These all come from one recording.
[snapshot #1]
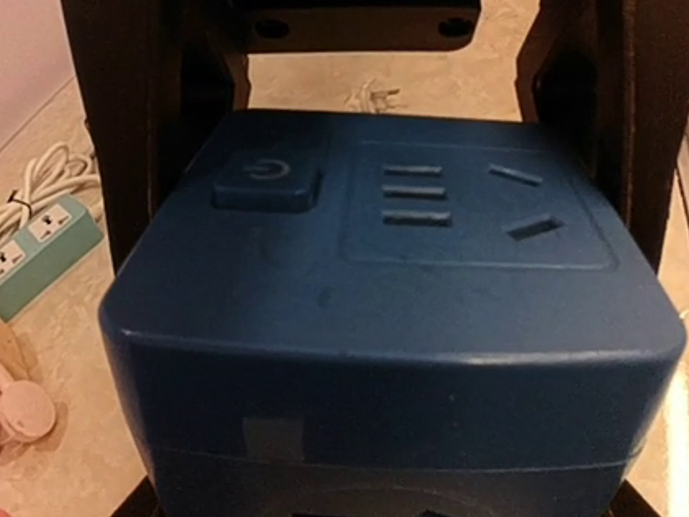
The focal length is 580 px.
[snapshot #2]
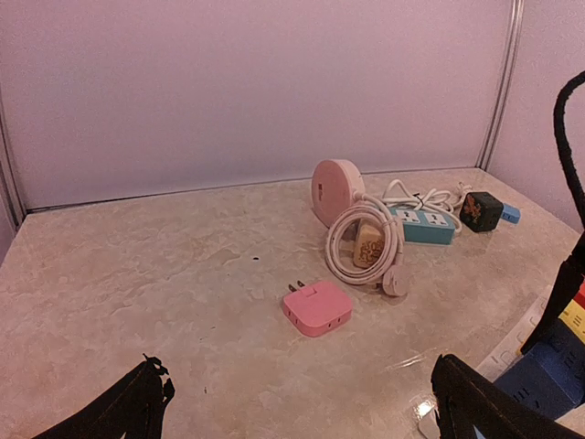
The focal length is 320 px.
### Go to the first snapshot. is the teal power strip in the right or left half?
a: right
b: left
b

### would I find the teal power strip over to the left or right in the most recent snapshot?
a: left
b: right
b

